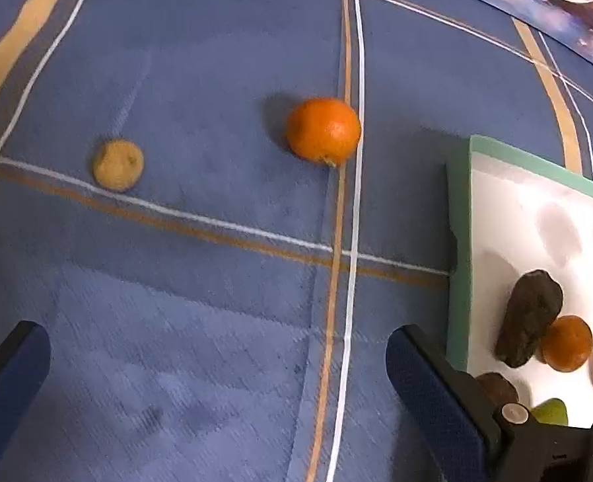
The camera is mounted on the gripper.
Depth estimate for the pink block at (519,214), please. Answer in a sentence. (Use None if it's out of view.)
None
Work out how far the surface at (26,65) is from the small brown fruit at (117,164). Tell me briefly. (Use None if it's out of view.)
~11.0 cm
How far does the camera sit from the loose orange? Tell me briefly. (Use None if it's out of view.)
About 19.5 cm from the camera.
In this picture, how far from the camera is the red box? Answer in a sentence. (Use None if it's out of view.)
None
